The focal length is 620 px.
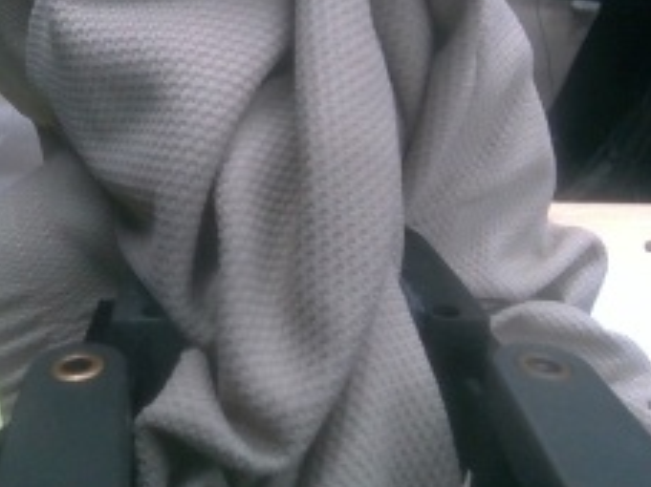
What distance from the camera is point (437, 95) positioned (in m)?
0.095

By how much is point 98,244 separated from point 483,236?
6.0 cm

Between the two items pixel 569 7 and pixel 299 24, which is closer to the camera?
pixel 299 24

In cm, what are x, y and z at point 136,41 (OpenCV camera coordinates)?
(-2.3, -2.5, 7.3)

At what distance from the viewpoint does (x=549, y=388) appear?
73mm

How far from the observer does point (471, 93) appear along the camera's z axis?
0.312ft

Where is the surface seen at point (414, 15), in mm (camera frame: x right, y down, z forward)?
(12, -33, 91)

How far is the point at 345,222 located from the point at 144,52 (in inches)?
1.26

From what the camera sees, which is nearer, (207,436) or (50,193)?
(207,436)

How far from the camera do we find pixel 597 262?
126 millimetres

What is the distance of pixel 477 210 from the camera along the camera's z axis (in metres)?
0.101

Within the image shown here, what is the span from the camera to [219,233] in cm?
8.0

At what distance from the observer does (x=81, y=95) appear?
76 millimetres

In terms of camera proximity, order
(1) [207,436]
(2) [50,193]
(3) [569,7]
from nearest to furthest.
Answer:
(1) [207,436], (2) [50,193], (3) [569,7]

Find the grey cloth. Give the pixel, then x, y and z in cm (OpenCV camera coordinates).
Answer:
(253, 173), at (-0.9, -0.9, 7.8)

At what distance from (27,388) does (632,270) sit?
532 mm

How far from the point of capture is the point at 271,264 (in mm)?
77

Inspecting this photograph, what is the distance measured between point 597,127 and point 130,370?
1723 mm
